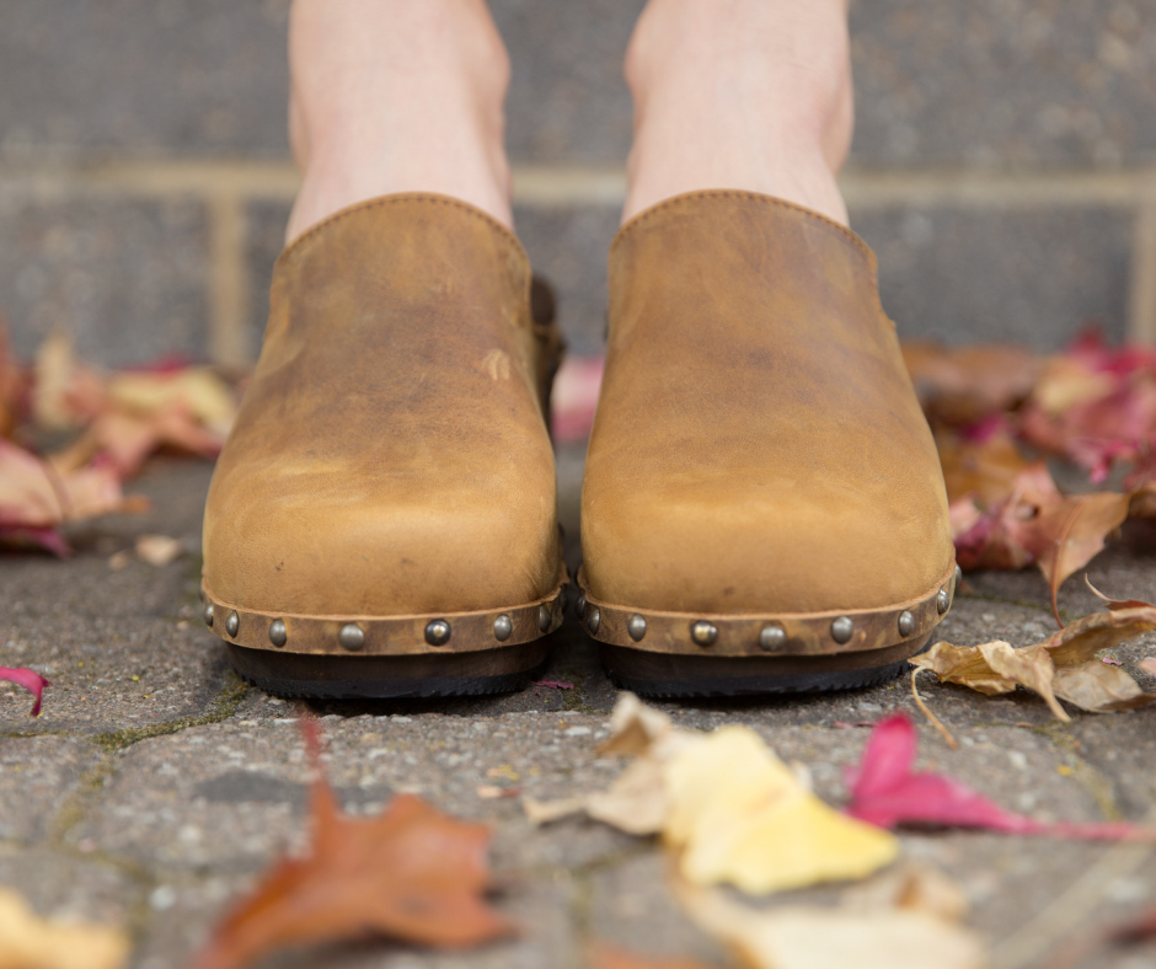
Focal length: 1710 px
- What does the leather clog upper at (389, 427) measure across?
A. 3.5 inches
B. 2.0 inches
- A. 3.5 inches
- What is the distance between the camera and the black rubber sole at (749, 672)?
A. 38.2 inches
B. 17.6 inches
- B. 17.6 inches
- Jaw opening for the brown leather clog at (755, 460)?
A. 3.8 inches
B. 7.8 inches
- A. 3.8 inches
